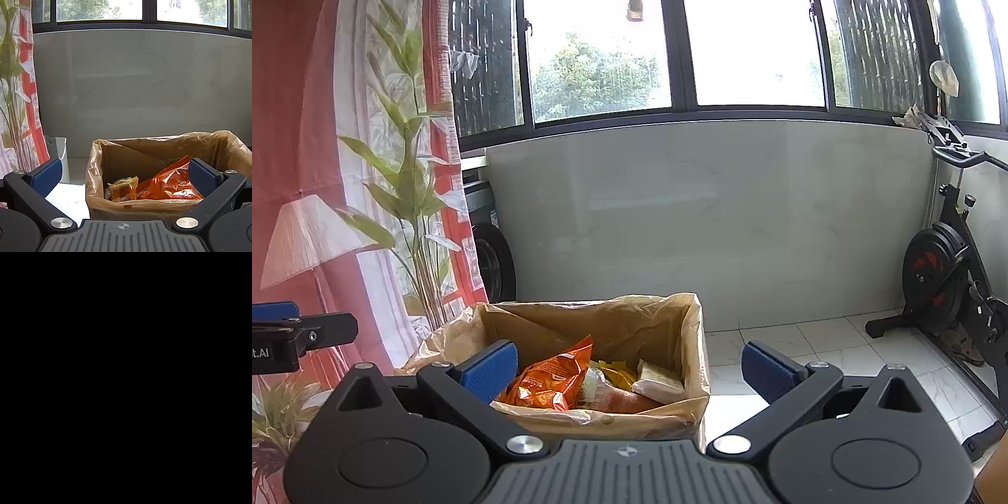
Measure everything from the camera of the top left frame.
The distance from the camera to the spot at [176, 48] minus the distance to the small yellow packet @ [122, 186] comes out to 107.4 centimeters.
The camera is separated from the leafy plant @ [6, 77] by 55.7 centimeters.
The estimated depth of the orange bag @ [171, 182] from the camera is 35.1 centimeters.
